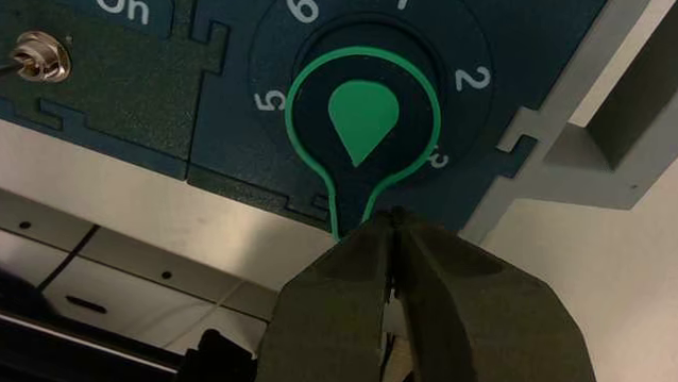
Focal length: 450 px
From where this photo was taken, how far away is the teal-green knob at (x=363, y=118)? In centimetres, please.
~11.7 centimetres
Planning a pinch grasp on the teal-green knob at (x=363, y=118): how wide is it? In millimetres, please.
~41 millimetres
